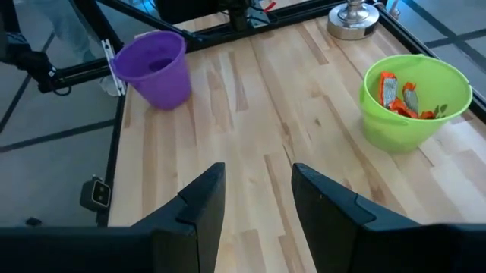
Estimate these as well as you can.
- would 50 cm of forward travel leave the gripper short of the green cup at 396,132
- Nope
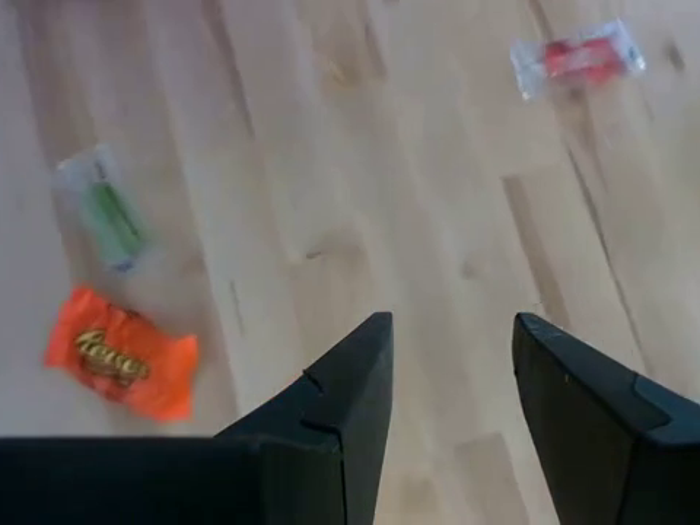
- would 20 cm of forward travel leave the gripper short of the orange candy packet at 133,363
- Nope
